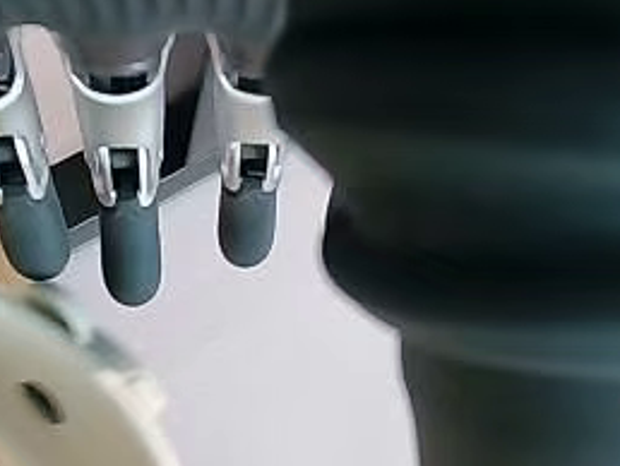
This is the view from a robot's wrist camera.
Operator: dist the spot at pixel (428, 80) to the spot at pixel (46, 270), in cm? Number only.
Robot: 12.3
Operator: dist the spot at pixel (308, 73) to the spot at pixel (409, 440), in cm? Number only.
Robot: 21.4
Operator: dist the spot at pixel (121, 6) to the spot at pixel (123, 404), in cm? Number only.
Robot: 4.8
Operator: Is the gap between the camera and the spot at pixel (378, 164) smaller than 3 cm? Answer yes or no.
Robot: no
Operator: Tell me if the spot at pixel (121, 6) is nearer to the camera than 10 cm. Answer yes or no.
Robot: yes
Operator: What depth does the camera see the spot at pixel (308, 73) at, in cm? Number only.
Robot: 5.4
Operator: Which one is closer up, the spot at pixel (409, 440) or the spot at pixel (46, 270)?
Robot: spot at pixel (46, 270)
